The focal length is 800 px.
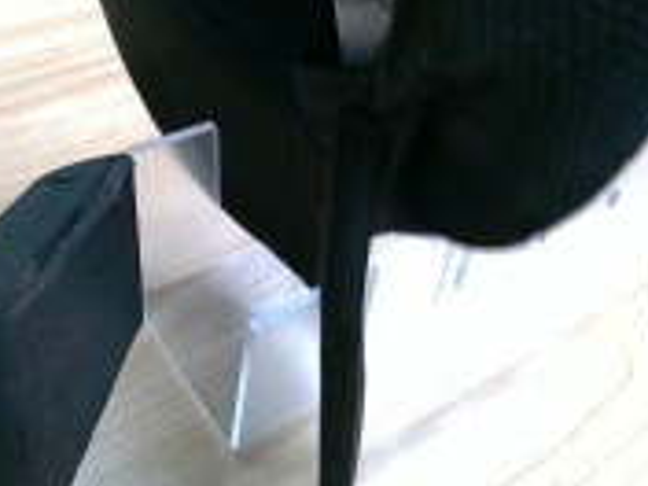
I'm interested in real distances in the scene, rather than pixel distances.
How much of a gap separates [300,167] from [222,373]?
83mm

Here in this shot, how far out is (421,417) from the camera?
25.5 centimetres

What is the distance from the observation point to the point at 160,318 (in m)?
0.26

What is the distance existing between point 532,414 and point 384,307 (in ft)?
0.23

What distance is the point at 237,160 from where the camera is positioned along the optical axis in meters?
0.23

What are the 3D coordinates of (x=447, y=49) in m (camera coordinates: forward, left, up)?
(0.067, -0.011, 0.017)

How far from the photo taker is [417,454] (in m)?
0.25

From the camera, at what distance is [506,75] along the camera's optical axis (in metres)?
0.07

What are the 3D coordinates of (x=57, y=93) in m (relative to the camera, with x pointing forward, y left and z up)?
(0.324, 0.110, 0.062)

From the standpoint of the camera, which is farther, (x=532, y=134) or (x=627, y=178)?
(x=627, y=178)

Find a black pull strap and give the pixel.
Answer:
(344, 333)

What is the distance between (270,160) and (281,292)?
75mm

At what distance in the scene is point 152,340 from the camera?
257 millimetres

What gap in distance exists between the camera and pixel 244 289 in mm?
274

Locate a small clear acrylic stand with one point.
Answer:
[233, 333]

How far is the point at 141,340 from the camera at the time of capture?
25.7 centimetres

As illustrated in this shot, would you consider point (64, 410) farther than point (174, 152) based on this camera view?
No

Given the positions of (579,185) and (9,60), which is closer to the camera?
(579,185)

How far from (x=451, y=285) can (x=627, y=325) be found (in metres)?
0.09
